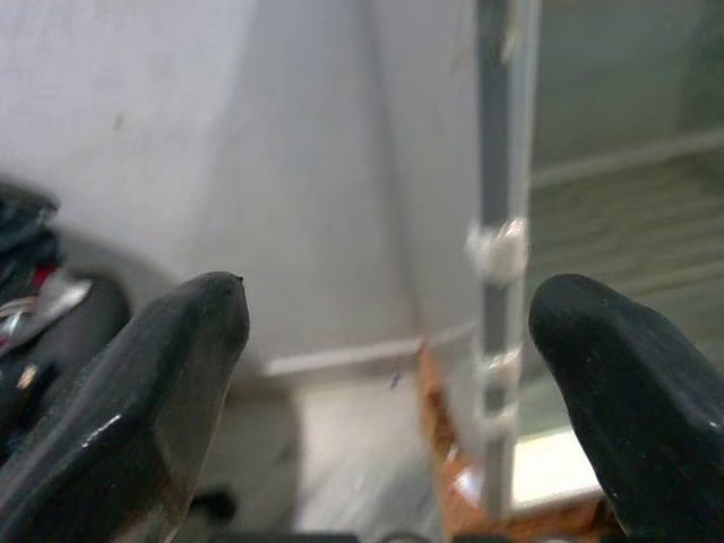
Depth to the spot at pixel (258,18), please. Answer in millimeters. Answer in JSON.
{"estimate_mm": 625}
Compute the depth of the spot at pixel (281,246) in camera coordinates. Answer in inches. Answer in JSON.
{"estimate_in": 33.5}
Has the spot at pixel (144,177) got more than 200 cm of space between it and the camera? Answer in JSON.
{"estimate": false}
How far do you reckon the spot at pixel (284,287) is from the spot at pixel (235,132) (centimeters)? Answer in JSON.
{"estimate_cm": 30.8}
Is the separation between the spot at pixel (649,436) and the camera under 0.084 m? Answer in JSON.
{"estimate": true}
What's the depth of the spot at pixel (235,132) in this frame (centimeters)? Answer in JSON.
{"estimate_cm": 72.0}
